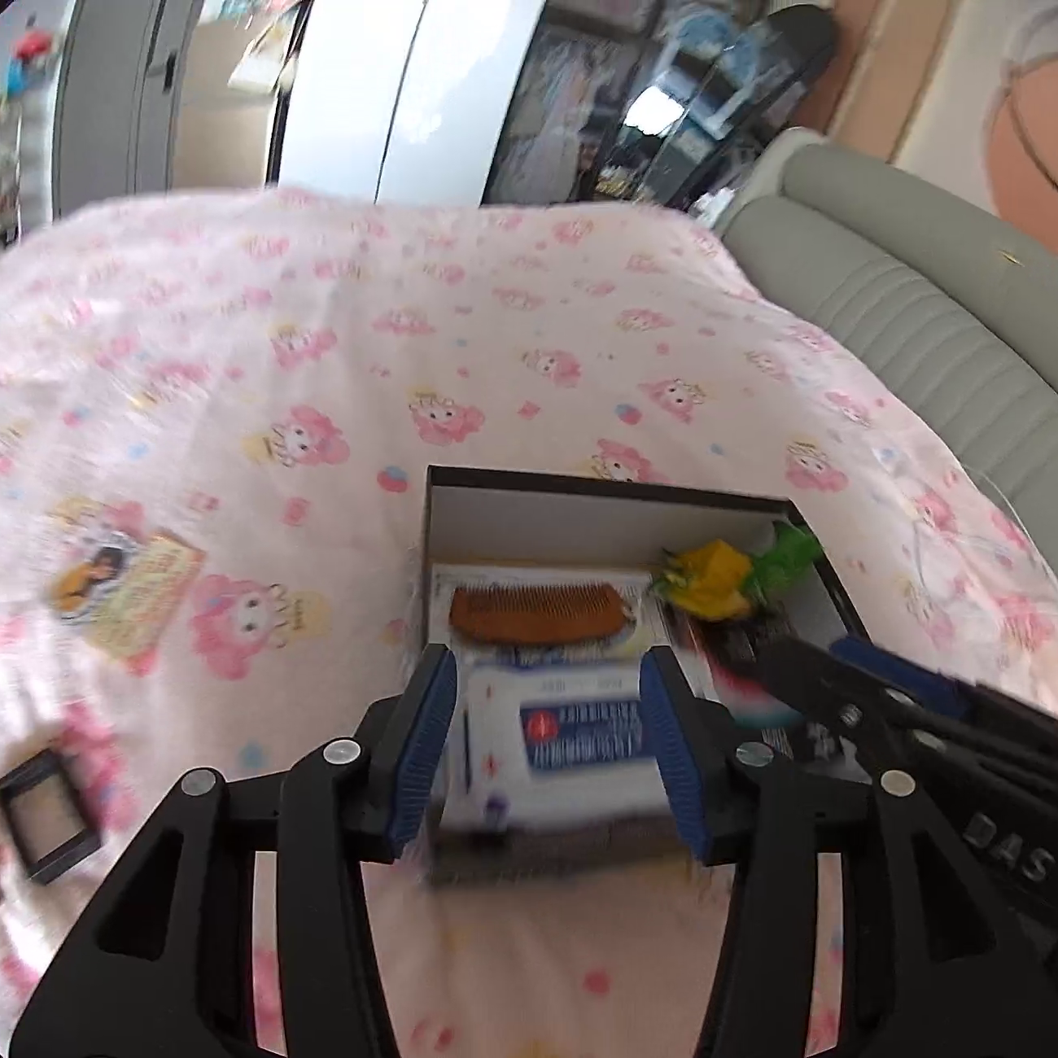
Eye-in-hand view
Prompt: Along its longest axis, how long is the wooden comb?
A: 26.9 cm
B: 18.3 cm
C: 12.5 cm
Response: C

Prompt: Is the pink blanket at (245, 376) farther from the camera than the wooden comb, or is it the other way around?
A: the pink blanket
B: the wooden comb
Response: A

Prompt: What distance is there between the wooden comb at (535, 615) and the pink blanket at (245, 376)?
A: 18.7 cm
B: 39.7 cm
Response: B

